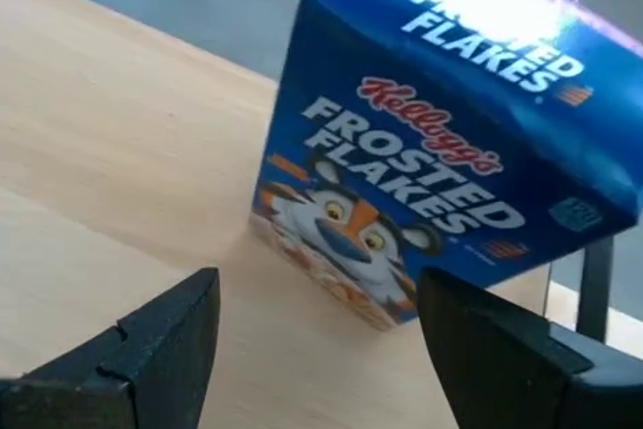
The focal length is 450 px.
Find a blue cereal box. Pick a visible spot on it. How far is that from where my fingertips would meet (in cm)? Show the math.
Where the fingertips would meet: at (325, 284), depth: about 10.9 cm
Blue cereal box: at (476, 112), depth: about 7.9 cm
Ahead = object depth - fingertip depth = 7.9 - 10.9 = -3.0 cm
Right of the fingertips: about 2.4 cm
Down from the fingertips: about -3.6 cm
Total distance = sqrt(ahead^2 + right^2 + down^2) = sqrt((-3.0)^2 + 2.4^2 + (-3.6)^2) = 5.3 cm
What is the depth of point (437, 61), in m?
0.08
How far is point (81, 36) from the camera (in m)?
0.22
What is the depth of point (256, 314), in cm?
17.8
